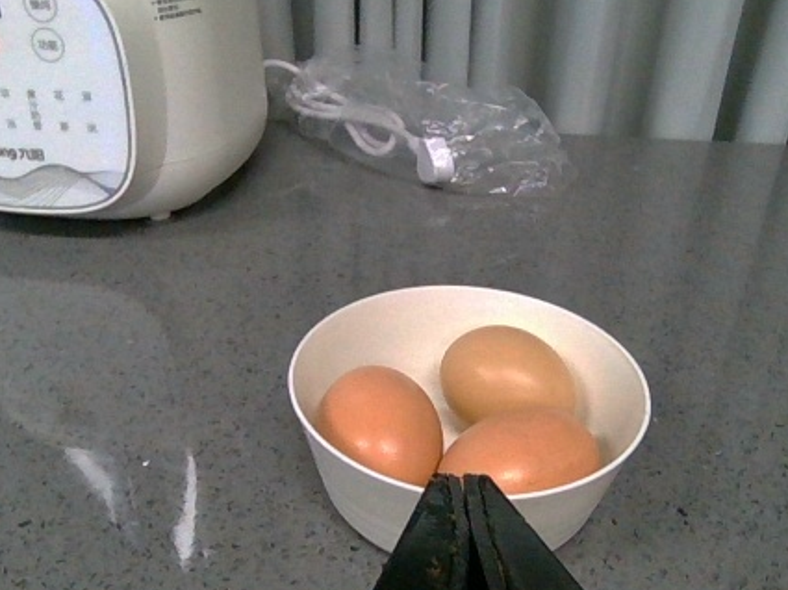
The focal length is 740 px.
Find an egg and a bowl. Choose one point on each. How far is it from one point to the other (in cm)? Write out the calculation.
Egg: pixel (375, 414), depth ~ 23.8 cm
Bowl: pixel (395, 329), depth ~ 29.5 cm
Gap across the image ~ 2.8 cm
Depth gap = 29.5 - 23.8 = 5.7 cm
Straight-line distance = sqrt(gap across the image**2 + depth gap**2) = sqrt(2.8**2 + 5.7**2) = 6.4 cm
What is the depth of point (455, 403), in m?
0.28
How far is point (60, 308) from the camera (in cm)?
37.5
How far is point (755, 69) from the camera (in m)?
0.64
